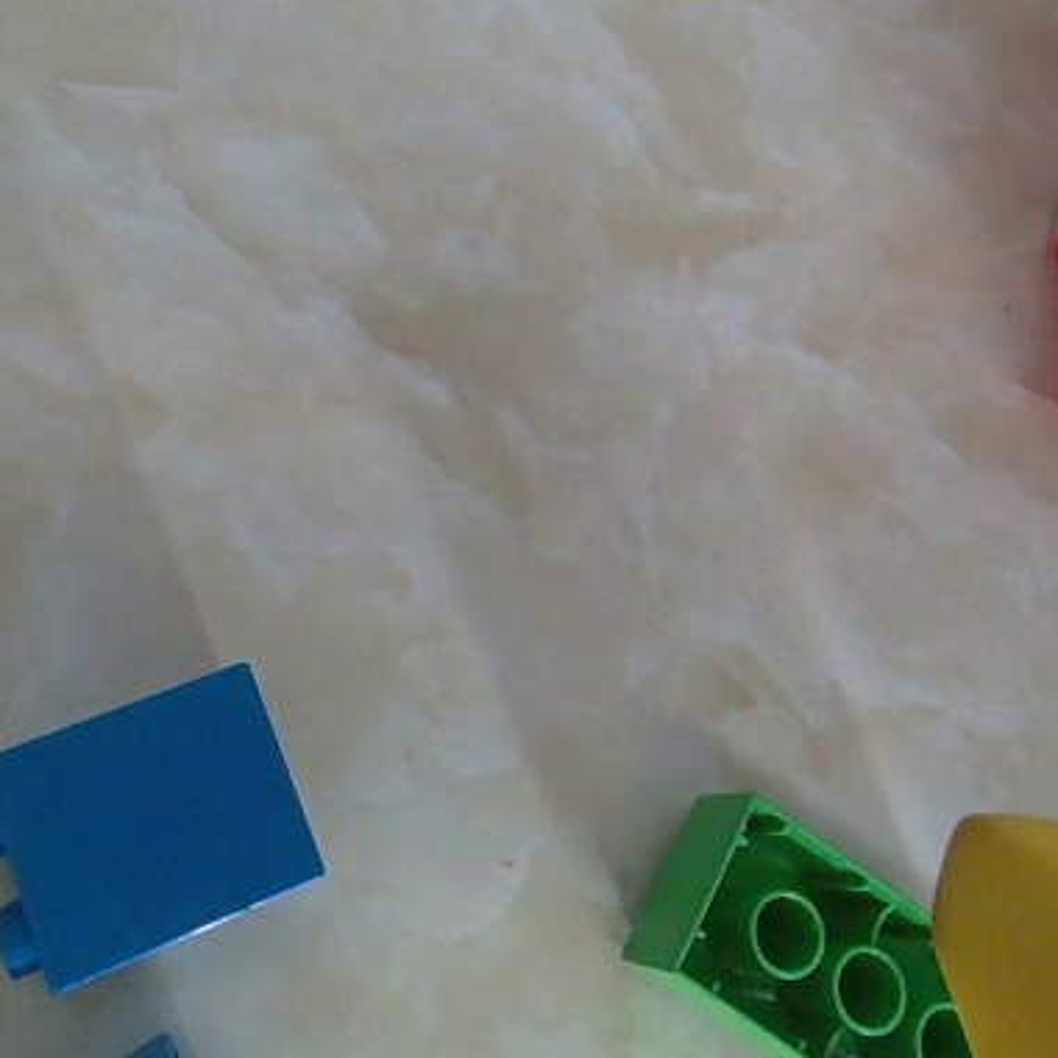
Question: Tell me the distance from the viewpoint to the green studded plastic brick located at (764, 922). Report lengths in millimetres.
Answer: It's about 179 mm away.

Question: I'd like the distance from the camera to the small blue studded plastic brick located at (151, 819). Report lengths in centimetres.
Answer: Maybe 14.7 cm.

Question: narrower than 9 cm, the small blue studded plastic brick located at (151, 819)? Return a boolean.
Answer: true

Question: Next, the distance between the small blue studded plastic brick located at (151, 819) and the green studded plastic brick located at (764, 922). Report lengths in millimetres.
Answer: Estimated: 103 mm.

